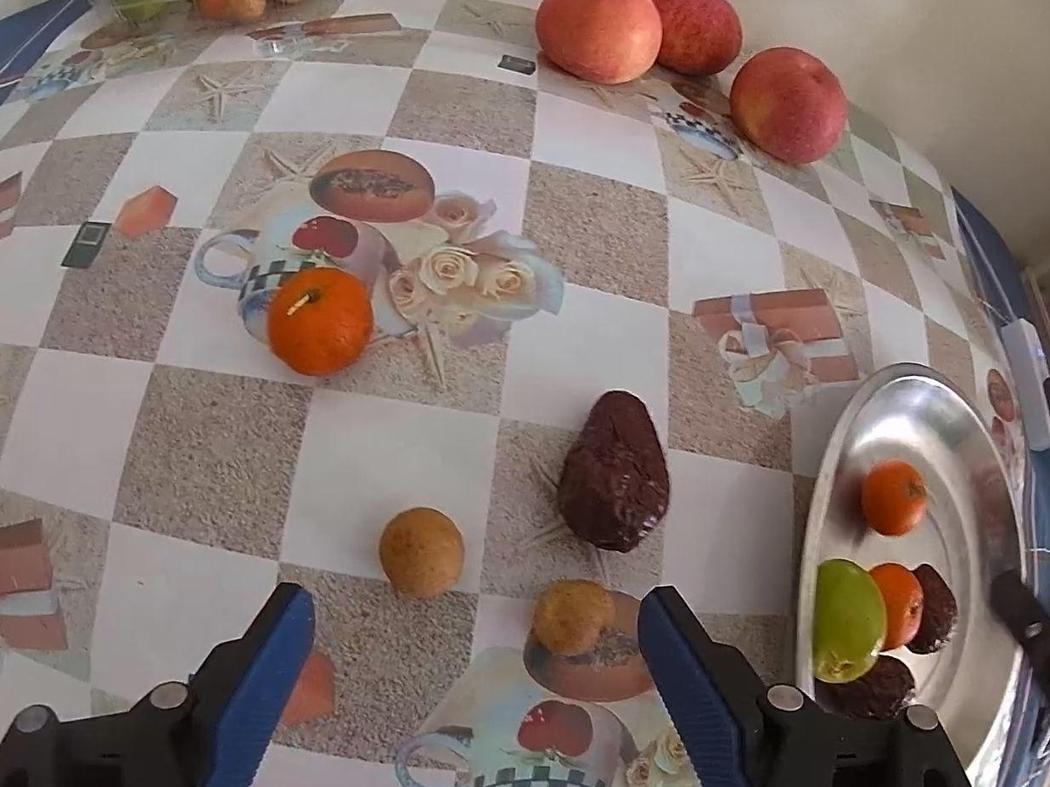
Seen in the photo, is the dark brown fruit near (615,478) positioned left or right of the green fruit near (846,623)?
Left
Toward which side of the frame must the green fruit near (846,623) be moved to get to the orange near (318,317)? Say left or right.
Left
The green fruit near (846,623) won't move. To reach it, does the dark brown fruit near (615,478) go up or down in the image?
Down
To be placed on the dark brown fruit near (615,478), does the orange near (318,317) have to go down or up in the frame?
Down
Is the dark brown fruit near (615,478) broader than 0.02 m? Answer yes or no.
Yes
